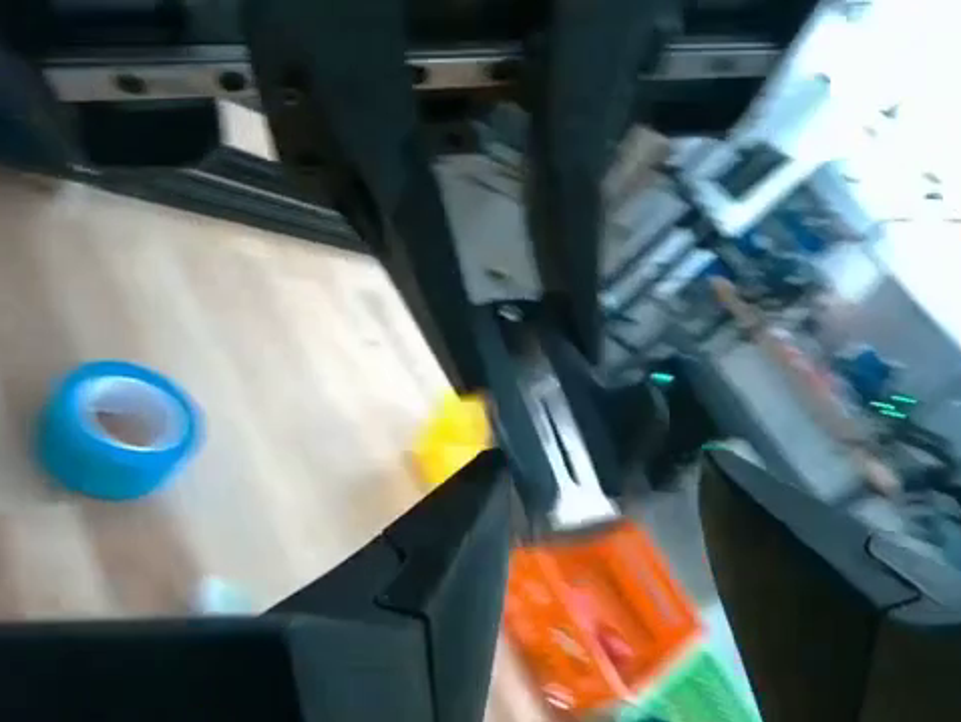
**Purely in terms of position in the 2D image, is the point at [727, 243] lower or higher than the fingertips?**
Higher

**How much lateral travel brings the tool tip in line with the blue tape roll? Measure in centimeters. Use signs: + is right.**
-21.7

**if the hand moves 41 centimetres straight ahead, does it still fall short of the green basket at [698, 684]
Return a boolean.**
False

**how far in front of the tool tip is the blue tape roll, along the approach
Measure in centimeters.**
16.9

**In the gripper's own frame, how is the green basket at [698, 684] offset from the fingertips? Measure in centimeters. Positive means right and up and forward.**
(9.2, -32.8, 26.0)

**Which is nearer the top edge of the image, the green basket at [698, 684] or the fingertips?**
The fingertips

